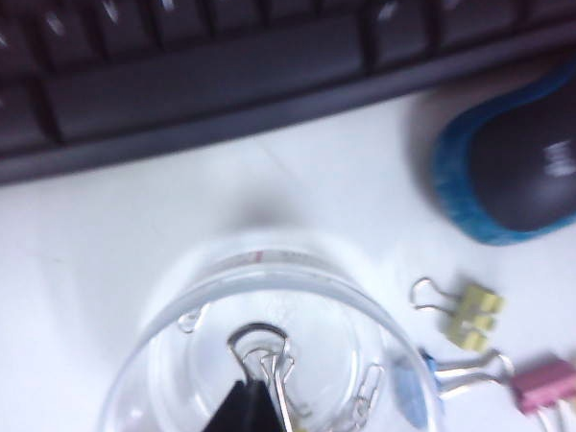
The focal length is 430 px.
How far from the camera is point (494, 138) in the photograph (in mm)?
148

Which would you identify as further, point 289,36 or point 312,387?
point 312,387

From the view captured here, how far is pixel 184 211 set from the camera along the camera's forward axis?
0.582 feet

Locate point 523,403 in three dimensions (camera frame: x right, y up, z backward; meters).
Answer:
(0.099, -0.079, -0.181)

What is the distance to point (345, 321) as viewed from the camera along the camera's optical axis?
18.1cm

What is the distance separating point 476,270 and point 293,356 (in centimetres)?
8.5

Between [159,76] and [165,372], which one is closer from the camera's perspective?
[159,76]

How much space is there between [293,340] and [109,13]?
137 mm

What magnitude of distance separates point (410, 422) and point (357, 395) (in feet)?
0.08

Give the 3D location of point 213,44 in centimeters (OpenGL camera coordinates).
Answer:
(-2.5, 5.8, -14.9)

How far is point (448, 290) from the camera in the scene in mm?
184

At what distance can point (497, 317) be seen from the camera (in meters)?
0.19

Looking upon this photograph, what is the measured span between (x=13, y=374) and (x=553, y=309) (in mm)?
227

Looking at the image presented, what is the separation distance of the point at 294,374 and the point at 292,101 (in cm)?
11.1

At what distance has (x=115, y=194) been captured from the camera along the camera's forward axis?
0.18 metres

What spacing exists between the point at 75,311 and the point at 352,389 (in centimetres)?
11.9

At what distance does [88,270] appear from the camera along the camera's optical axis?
0.583 feet

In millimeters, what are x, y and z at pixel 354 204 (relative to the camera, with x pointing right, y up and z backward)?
(28, 5, -179)

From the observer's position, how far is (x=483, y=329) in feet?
0.60

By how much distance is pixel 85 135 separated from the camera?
156mm

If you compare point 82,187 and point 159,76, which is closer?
point 159,76
